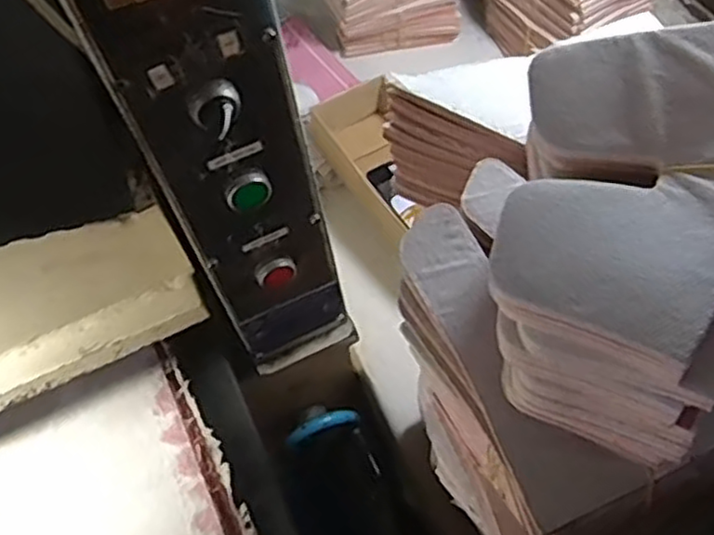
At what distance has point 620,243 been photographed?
0.22 m

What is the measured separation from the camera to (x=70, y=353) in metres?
0.56

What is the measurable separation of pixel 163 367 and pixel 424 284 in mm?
371

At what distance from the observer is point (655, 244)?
21.8 centimetres

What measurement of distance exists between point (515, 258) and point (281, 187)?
298 millimetres

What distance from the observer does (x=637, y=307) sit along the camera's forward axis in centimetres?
20.5

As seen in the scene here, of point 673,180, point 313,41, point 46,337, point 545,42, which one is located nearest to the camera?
point 673,180

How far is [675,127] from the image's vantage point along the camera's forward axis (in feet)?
0.80

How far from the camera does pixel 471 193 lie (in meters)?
0.35

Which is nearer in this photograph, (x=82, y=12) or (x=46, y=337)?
(x=82, y=12)

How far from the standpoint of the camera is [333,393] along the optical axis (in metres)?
0.78

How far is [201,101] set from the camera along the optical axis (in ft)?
1.31

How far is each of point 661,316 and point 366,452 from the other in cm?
61.2

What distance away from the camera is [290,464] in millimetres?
765

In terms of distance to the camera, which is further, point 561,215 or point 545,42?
point 545,42

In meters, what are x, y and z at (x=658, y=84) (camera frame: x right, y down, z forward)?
(0.111, -0.067, 0.249)

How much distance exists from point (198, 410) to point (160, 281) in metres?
0.11

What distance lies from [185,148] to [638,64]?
0.27 meters

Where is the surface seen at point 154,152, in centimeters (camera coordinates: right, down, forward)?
(-11.9, -6.8, 42.4)

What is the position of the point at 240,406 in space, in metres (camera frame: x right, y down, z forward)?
(-0.098, 0.117, 0.612)

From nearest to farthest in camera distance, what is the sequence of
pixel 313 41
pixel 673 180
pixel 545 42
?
pixel 673 180
pixel 545 42
pixel 313 41

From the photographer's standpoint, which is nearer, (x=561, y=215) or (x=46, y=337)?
(x=561, y=215)

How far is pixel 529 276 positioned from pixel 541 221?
2.1 centimetres
